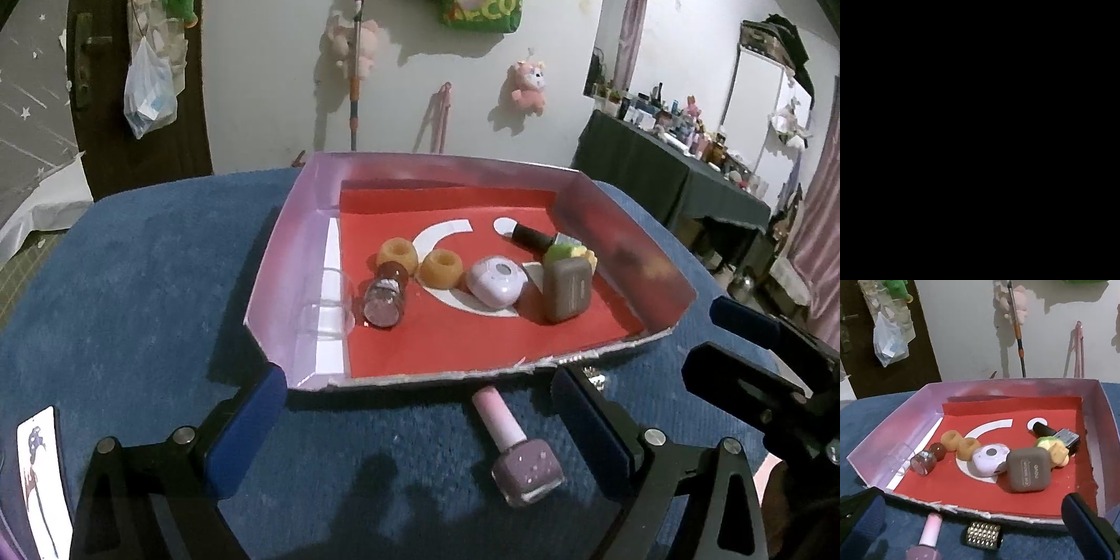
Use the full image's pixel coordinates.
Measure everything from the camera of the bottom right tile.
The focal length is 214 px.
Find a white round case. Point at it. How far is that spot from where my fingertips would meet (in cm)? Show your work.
Where the fingertips would meet: pixel (974, 492), depth ~ 12.9 cm
White round case: pixel (990, 460), depth ~ 26.2 cm
Forward = object depth - fingertip depth = 26.2 - 12.9 = 13.3 cm
Right of the fingertips ~ 2.0 cm
Down from the fingertips ~ -0.4 cm
Distance = sqrt(forward**2 + right**2 + down**2) = sqrt(13.3**2 + 2.0**2 + (-0.4)**2) = 13.5 cm
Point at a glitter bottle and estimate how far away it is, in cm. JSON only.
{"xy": [924, 462], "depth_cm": 28.7}
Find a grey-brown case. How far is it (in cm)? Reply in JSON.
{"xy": [1029, 474], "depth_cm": 22.3}
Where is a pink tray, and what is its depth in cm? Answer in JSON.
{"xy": [1117, 449], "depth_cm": 17.4}
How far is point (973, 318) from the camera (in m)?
1.300
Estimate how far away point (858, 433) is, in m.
0.455
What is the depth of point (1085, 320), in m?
1.043
